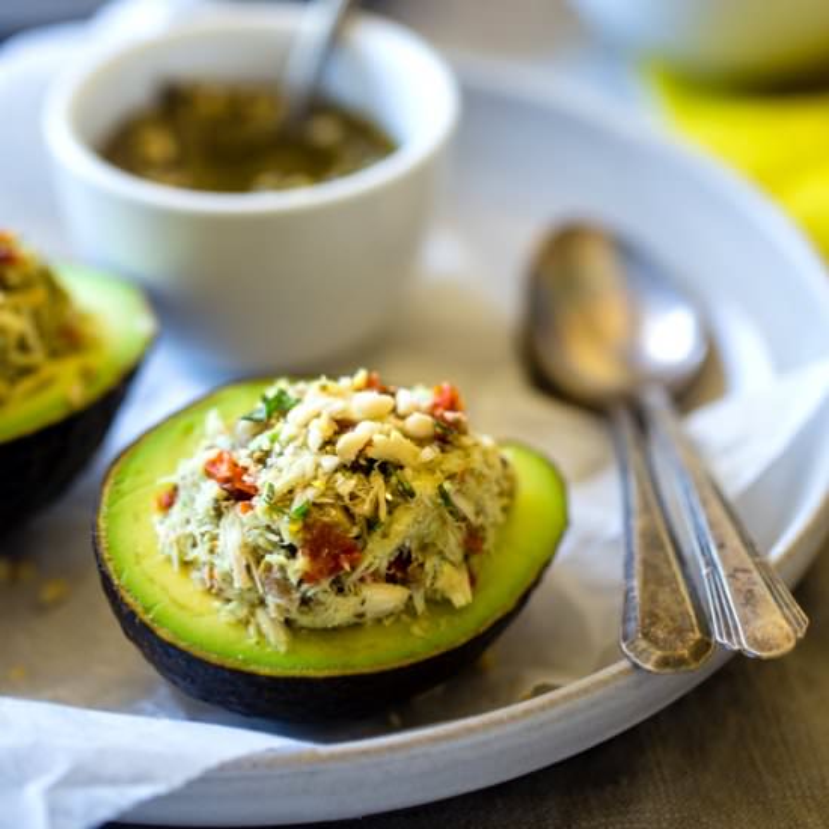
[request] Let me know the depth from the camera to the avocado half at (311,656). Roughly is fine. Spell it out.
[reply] three hundred forty-one millimetres
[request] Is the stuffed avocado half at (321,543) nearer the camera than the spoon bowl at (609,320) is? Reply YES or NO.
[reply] YES
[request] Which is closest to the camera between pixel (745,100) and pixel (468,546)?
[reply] pixel (468,546)
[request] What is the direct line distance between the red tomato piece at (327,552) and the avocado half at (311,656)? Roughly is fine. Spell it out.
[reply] twenty millimetres
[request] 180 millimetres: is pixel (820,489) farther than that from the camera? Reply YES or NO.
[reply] YES
